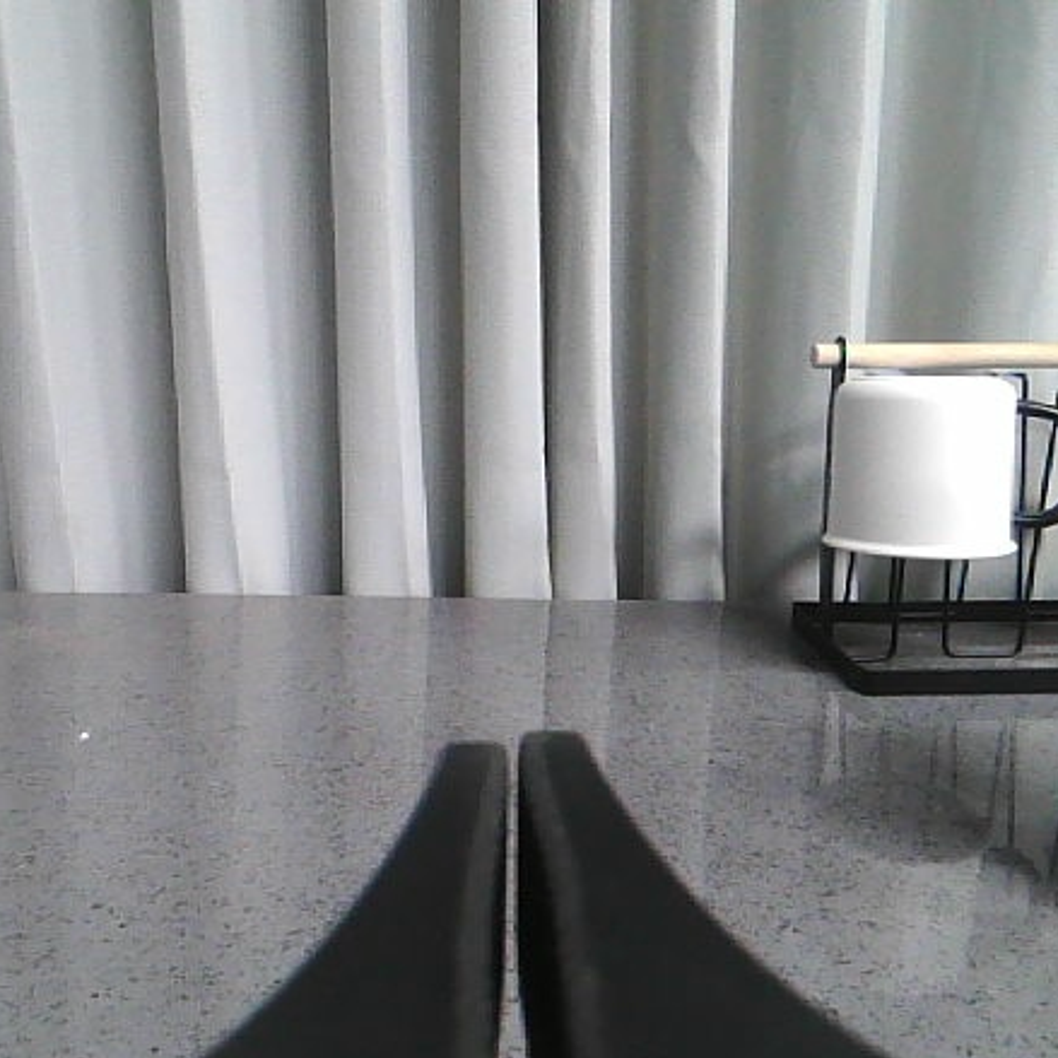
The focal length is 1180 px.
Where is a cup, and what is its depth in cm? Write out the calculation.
Pixel: (921, 480)
Edge pixels: (956, 556), (960, 376)
Span in pixels = √((960 - 956)² + (556 - 376)²) = 180 px
Physical span ≈ 8.9 cm
Distance from the camera = focal length × physical span / span in pixels = 1180 × 8.9 / 180 = 58.3 cm
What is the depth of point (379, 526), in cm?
79.6
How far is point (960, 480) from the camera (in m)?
0.580
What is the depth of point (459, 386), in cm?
80.5
